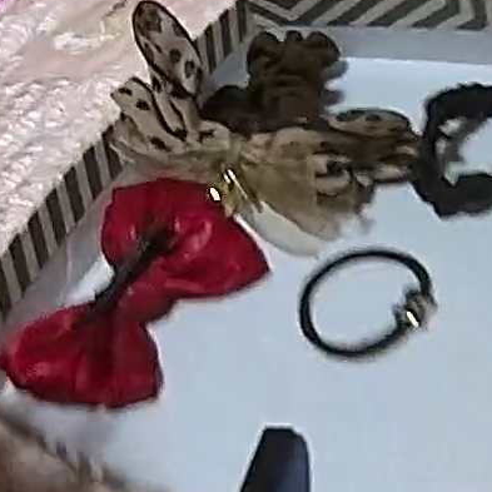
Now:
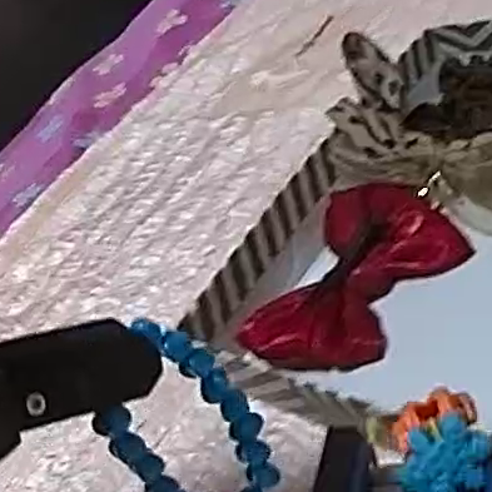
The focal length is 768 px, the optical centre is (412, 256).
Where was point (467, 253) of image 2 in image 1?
[261, 274]
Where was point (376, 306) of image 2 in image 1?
[152, 331]
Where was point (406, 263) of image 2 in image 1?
[189, 283]
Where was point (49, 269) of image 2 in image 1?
out of view
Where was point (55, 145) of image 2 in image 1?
out of view
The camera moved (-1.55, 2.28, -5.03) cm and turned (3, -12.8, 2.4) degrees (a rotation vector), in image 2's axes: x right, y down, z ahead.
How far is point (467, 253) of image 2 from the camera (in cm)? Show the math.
Same point in image 1: (261, 274)
Lens distortion: small
Corrected for the turn = (261, 274) rotated by (-3, 12.8, -2.4) degrees = (436, 316)
Shift in y = 316 - 253 = 63 px
Pixels from centre = 316 - 256 = 60 px
Depth = (focal length * move down - pixels from centre * move ahead) / shift = (768 * 2.28 - 60 * (-5.03)) / 63 = (1751.04 - (-301.8)) / 63 = 2052.84 / 63 = 32.6 cm
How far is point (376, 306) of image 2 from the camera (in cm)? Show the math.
Same point in image 1: (152, 331)
Lens distortion: too large to triangulate
Depth ~ 32.5 cm
